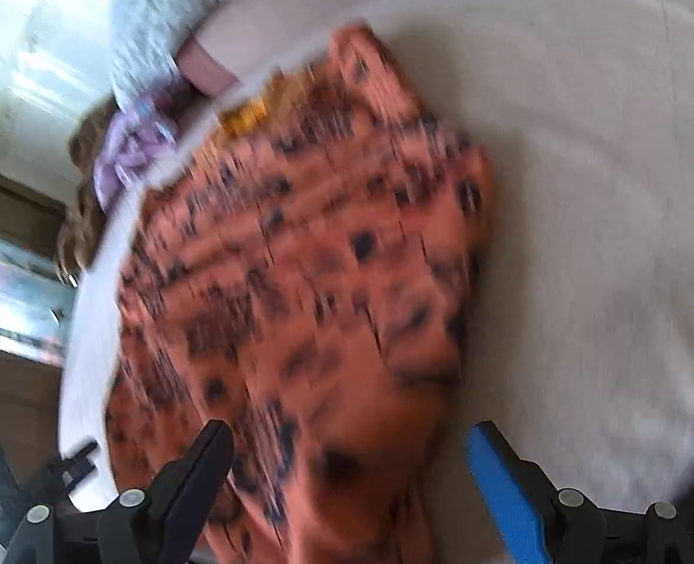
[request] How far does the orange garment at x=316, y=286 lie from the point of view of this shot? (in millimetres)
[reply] About 217 millimetres from the camera.
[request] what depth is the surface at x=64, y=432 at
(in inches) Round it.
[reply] Looks like 18 inches.
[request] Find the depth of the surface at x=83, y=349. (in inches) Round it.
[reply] Roughly 19 inches from the viewpoint.
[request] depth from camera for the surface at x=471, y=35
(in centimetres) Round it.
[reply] About 26 centimetres.
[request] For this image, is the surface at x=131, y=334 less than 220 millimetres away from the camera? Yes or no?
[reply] No.
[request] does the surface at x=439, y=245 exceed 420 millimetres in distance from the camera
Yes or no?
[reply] No.
